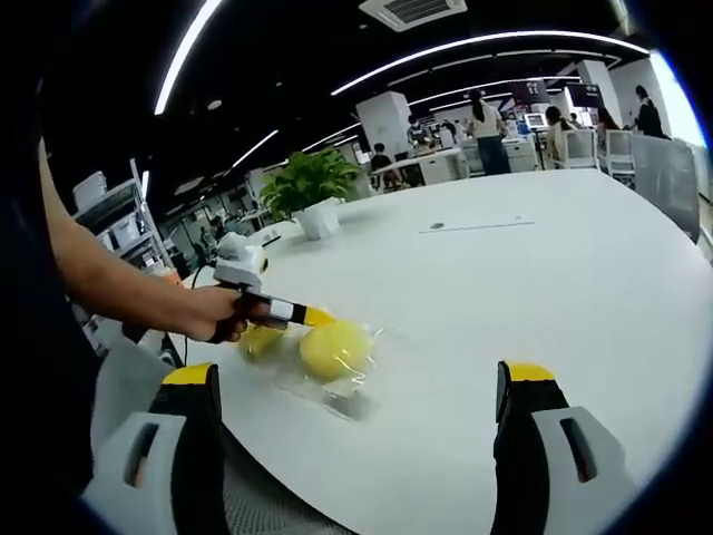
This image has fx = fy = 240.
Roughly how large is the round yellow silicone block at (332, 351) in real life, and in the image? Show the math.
Actual span ≈ 8.3 cm
Endpoints: (303, 360), (370, 340)
Span in the image = √((370 − 303)² + (360 − 340)²) = 70 px
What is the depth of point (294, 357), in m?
0.321
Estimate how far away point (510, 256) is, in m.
0.343
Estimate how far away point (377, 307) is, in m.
0.368
